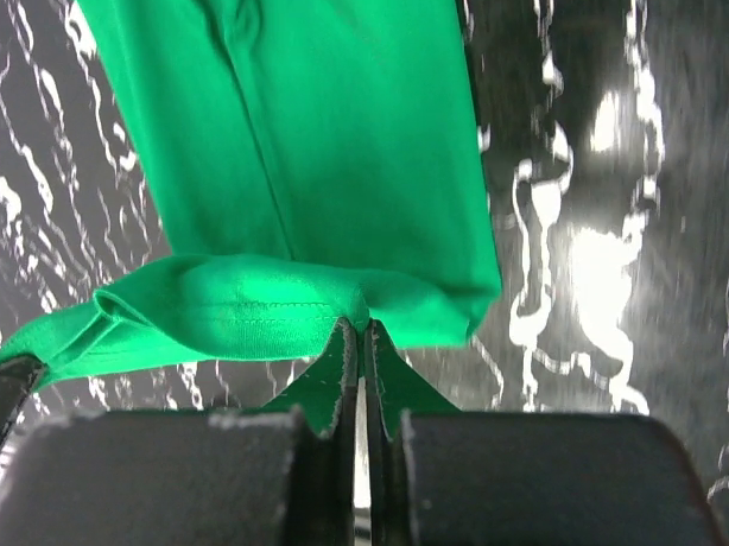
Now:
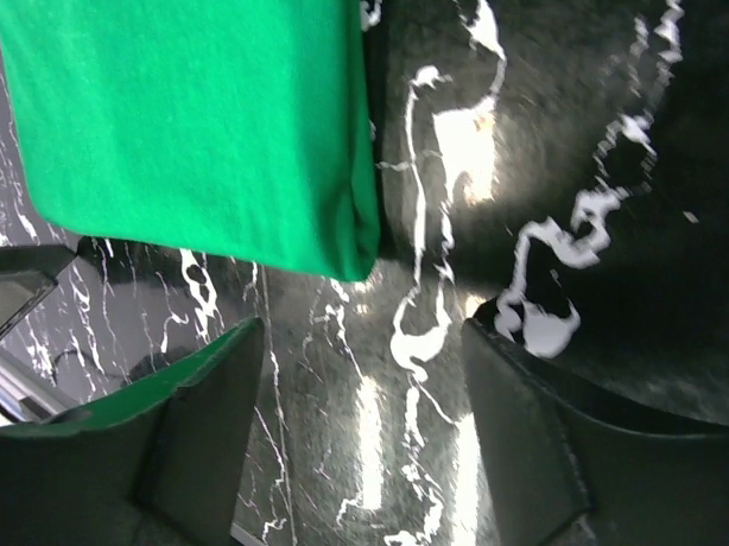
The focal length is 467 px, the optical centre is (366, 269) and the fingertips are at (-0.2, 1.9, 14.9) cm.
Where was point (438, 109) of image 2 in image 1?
[534, 187]
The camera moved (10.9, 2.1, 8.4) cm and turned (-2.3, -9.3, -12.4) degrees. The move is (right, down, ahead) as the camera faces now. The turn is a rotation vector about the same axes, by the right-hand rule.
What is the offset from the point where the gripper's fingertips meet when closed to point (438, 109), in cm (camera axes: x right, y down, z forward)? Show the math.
Same point in image 1: (534, 187)
Lens distortion: small
Corrected for the turn = (534, 187) rotated by (2.3, 9.3, 12.4) degrees = (644, 210)
Shift in x = 644 − 438 = 206 px
Pixels from centre = 644 − 366 = 278 px
Depth = (focal length × move right − pixels from centre × move ahead) / shift = (467 × 10.9 − 278 × 8.4) / 206 = (5090.3 − 2335.2) / 206 = 2755.1 / 206 = 13.4 cm
Right of the camera = (x − centre x) × depth / focal length = (438 − 366) × 13.4 / 467 = 2.1 cm
Down from the camera = (y − centre y) × depth / focal length = (109 − 269) × 13.4 / 467 = -4.6 cm
Offset = (right, down, depth) − fingertips = (2.1, -4.6, 13.4) − (-0.2, 1.9, 14.9) = (2.3, -6.5, -1.5) cm
Between the fingers? no
